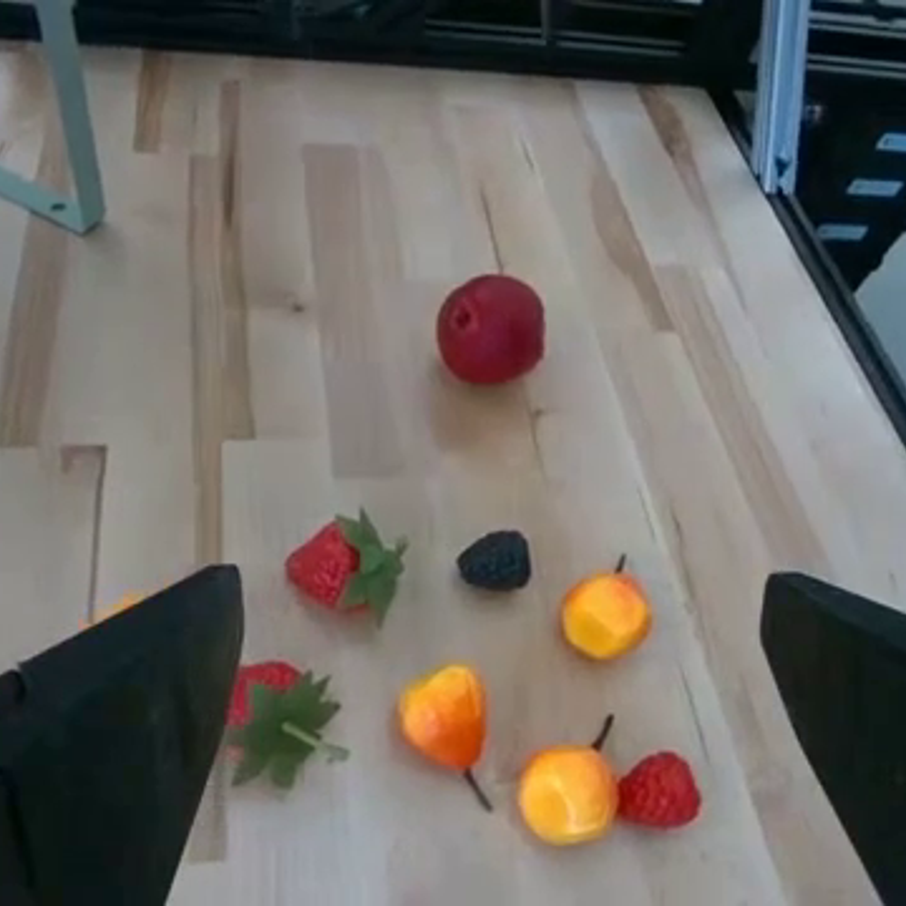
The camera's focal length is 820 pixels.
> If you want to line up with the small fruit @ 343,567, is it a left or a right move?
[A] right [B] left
[B] left
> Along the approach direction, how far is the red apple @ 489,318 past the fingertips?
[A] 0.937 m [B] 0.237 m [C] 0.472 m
[B] 0.237 m
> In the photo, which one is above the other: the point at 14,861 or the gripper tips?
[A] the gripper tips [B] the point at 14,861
[A] the gripper tips
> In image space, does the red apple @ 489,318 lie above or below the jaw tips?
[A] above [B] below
[A] above
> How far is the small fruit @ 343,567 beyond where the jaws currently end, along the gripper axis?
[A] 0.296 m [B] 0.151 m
[B] 0.151 m
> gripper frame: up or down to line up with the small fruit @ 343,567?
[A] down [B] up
[A] down
